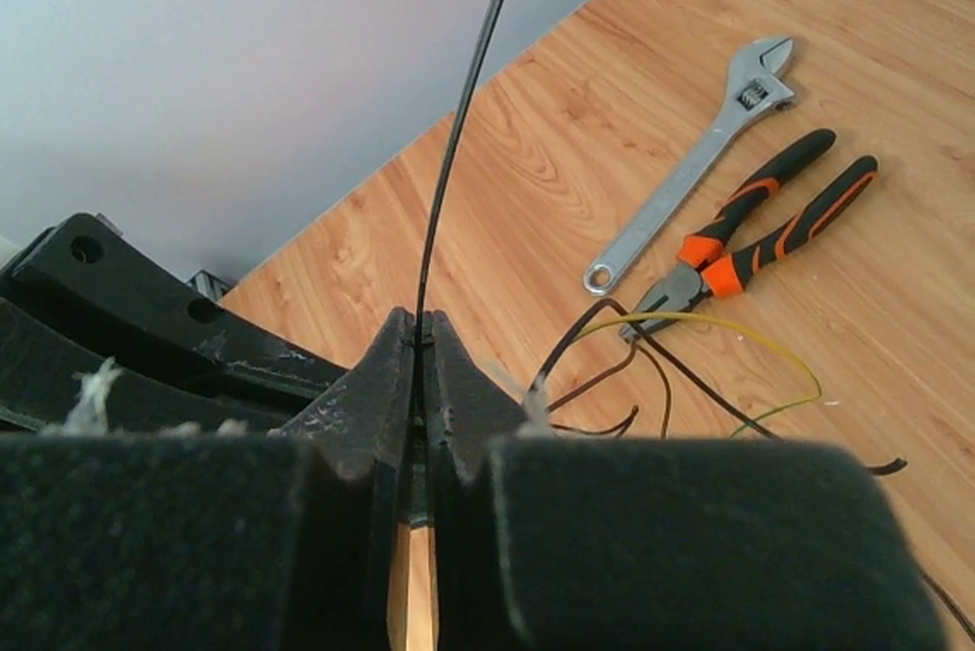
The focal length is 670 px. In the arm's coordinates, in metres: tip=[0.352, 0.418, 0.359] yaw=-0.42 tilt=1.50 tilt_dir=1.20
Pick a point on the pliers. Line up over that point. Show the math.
Pliers: at (707, 270)
Going straight down, the gripper lands at: (693, 559)
Gap right in the image: about 0.052 m
Gap up in the image: about 0.171 m
Image right, in the arm's axes = (cos(yaw), sin(yaw)) = (cos(-0.42), sin(-0.42)) = (0.913, -0.408)
Image up, in the arm's axes = (-sin(yaw), cos(yaw)) = (0.408, 0.913)
Move = gap right * image right + gap up * image up = 0.052 * (0.913, -0.408) + 0.171 * (0.408, 0.913) = (0.117, 0.135) m
Goal = tip + move = (0.352, 0.418) + (0.117, 0.135) = (0.469, 0.553) m
Distance to move = sqrt(0.117^2 + 0.135^2) = 0.179 m
Already lined up (within 0.02 m)? 0.179 >= 0.02, so no
